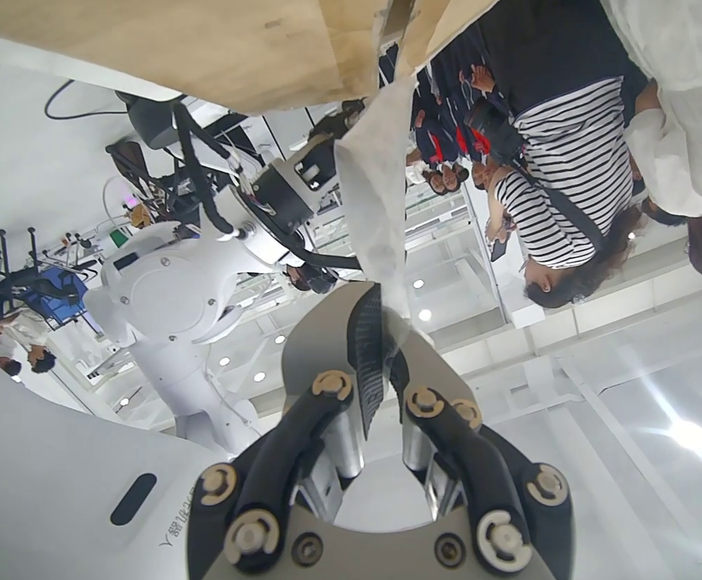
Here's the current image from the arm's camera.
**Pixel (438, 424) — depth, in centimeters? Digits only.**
8.1

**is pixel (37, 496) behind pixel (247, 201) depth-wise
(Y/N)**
Y

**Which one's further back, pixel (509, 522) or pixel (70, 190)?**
pixel (70, 190)

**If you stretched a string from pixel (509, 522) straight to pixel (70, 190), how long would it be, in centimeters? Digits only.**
366.2

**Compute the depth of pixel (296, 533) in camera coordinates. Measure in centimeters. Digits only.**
6.1

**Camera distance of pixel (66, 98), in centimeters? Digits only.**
164.6

